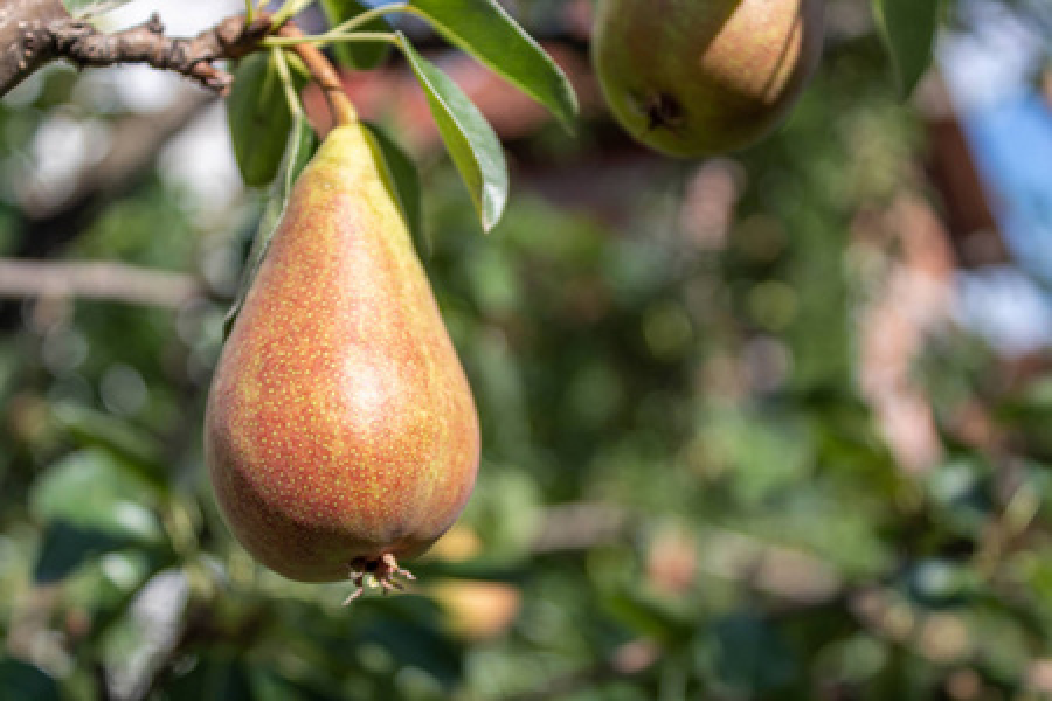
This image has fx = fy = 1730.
Give the 3D distance separating the pear stem at (323, 78) and point (251, 78). Answer: About 3.3 centimetres, straight-line.
Give the 3D distance separating the hanging pear at (342, 389) and point (59, 24). Answer: About 10.0 centimetres, straight-line.
Give the 3D distance separating the narrow green leaf at (274, 209) and point (438, 501). Answer: About 7.6 centimetres, straight-line.
